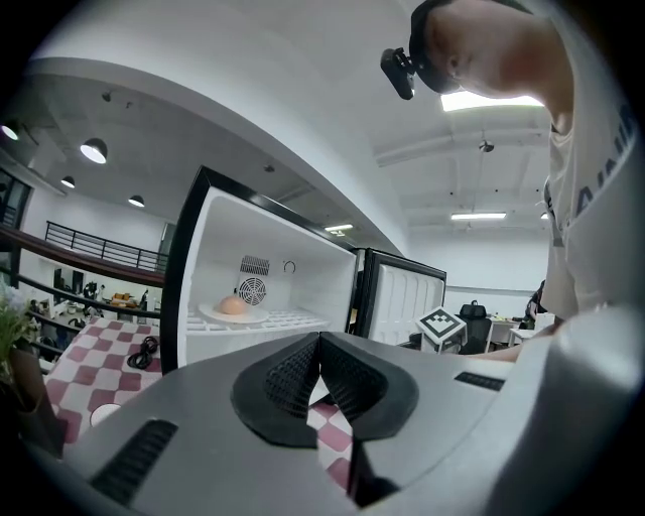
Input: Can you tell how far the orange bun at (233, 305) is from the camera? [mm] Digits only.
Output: 280
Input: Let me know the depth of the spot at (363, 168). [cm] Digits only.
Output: 206.3
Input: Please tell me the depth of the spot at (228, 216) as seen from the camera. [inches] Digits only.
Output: 8.3
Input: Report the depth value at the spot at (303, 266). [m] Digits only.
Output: 0.525
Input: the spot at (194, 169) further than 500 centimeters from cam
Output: nope
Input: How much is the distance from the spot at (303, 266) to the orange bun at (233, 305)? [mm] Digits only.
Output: 282
